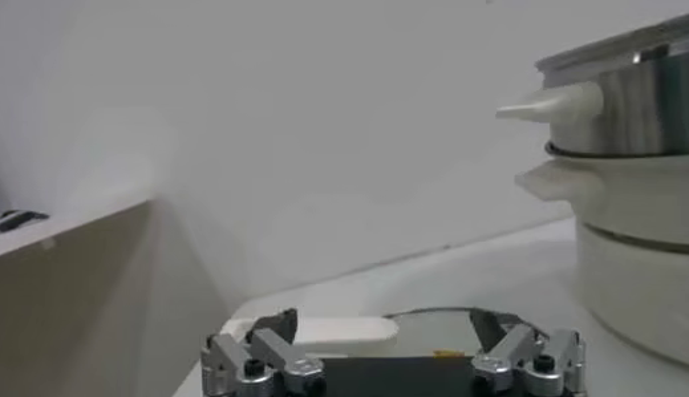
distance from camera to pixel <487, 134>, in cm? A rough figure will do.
~62 cm
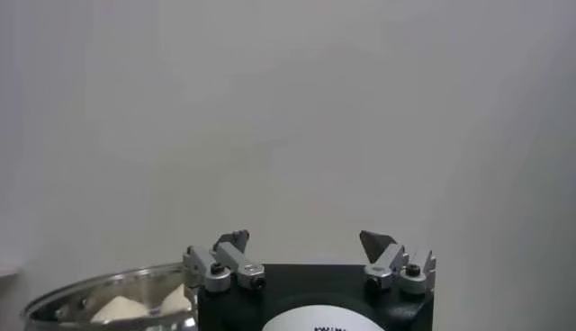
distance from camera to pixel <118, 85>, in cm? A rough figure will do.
~80 cm
